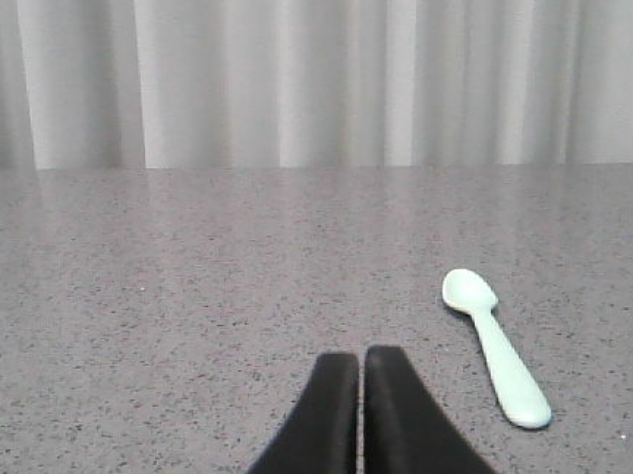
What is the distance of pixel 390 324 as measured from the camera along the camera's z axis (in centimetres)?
43.0

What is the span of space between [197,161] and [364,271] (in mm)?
361

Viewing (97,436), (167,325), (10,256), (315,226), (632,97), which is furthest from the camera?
(632,97)

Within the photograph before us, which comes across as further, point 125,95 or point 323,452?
point 125,95

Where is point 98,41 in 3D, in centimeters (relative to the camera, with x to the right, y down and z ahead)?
(-23.2, -21.0, 78.9)

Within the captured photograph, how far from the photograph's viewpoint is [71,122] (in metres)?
0.79

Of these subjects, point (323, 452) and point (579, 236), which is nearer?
point (323, 452)

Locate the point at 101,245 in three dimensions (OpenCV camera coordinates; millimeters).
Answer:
(-164, 6, 568)

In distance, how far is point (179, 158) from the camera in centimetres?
79.5

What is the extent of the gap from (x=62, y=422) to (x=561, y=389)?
0.785ft

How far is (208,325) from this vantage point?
1.424 ft

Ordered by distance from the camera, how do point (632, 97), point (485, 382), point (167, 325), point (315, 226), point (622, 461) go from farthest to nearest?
point (632, 97) → point (315, 226) → point (167, 325) → point (485, 382) → point (622, 461)

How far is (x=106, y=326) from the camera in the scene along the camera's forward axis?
17.15 inches

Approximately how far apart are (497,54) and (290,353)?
496mm

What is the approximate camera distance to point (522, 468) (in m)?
0.30

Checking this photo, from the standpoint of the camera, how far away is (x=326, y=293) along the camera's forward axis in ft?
1.54

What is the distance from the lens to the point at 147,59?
0.75 meters

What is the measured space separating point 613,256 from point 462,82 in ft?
1.10

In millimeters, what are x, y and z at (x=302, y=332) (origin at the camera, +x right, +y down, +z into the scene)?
(-8, 56, 423)

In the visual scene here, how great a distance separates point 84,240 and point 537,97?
48.6 centimetres

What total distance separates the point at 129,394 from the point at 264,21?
50.0 centimetres

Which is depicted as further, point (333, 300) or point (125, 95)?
point (125, 95)

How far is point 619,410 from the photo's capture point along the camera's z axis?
0.34m
